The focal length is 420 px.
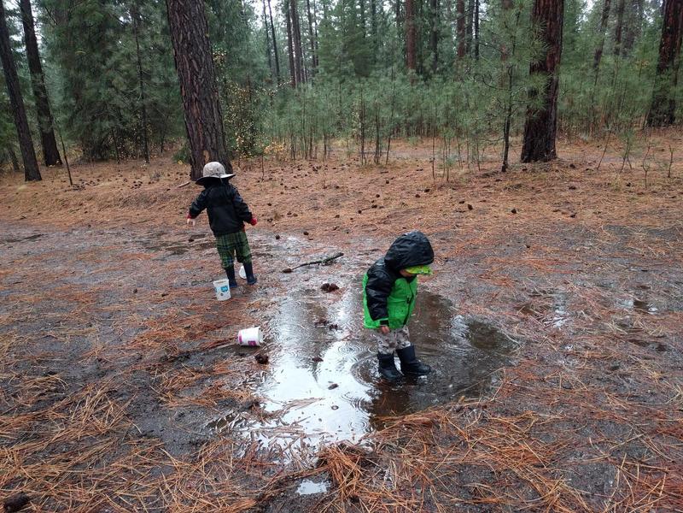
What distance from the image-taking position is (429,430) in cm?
230

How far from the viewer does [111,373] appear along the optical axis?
306 cm

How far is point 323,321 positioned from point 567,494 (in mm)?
2247

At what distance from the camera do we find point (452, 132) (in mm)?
9023

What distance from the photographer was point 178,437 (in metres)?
2.36

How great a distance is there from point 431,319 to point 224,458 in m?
2.06

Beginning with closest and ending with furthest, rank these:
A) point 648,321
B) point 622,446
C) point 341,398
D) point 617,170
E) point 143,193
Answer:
point 622,446
point 341,398
point 648,321
point 617,170
point 143,193

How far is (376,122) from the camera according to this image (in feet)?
35.4

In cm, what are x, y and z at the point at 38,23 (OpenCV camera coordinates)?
(-1416, -1089, 1962)

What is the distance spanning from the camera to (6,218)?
33.3ft

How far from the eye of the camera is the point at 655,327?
3184 mm

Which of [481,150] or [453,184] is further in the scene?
[481,150]

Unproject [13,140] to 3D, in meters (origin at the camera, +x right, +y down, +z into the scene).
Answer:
(-12.64, -4.45, 16.14)

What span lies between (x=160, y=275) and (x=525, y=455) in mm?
4522

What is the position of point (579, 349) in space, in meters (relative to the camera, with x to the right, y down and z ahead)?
(1.69, 0.66, 2.98)

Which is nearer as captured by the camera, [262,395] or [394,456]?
[394,456]

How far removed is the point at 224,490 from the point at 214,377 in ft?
3.45

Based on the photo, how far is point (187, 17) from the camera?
8.62m

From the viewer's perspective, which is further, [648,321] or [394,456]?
[648,321]

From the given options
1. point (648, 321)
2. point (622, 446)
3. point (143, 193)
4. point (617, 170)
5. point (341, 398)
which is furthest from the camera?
point (143, 193)

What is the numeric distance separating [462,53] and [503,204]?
16277mm

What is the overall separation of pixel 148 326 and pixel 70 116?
16373mm

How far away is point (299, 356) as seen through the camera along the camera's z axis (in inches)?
126
